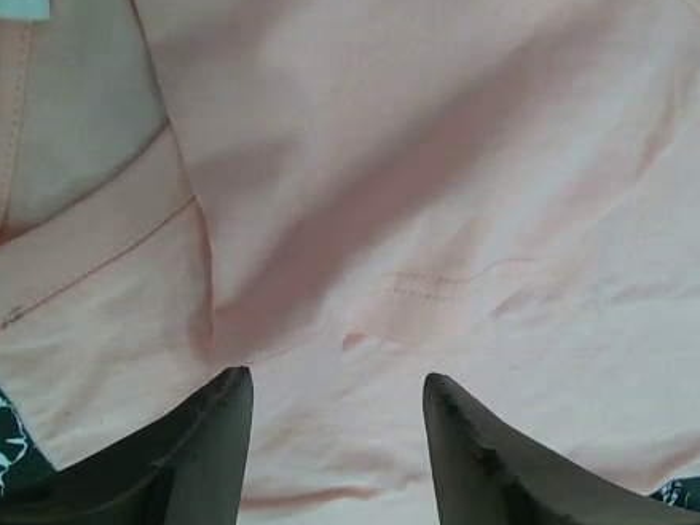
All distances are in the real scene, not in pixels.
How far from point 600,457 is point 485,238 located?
0.16 meters

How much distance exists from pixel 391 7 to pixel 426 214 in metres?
0.07

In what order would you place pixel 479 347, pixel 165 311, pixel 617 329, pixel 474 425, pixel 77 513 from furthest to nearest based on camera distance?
pixel 617 329
pixel 479 347
pixel 165 311
pixel 474 425
pixel 77 513

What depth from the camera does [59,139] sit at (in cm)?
16.2

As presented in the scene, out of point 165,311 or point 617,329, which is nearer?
point 165,311

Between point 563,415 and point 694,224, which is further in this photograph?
point 563,415

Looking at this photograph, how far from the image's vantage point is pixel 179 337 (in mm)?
198

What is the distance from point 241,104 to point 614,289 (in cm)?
17.8

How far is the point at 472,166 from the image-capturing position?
0.21m

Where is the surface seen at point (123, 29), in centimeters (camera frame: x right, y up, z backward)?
(-5.7, 5.8, -15.8)

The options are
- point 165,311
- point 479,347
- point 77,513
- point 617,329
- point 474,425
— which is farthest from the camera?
point 617,329

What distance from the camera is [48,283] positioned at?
17.3cm

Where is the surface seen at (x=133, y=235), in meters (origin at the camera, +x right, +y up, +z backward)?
(-0.063, 0.008, -0.179)

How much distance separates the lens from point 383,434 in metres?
0.25

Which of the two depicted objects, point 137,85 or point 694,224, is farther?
point 694,224

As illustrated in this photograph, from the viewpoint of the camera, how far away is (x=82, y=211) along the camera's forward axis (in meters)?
0.17

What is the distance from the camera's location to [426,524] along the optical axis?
0.29m

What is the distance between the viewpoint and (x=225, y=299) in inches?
7.76

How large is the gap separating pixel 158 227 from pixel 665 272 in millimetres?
216

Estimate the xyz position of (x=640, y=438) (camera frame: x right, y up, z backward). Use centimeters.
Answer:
(15.3, -9.3, -32.3)

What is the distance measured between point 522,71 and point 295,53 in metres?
0.08

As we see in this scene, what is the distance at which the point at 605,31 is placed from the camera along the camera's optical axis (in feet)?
0.69

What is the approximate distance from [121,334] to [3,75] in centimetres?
7.9
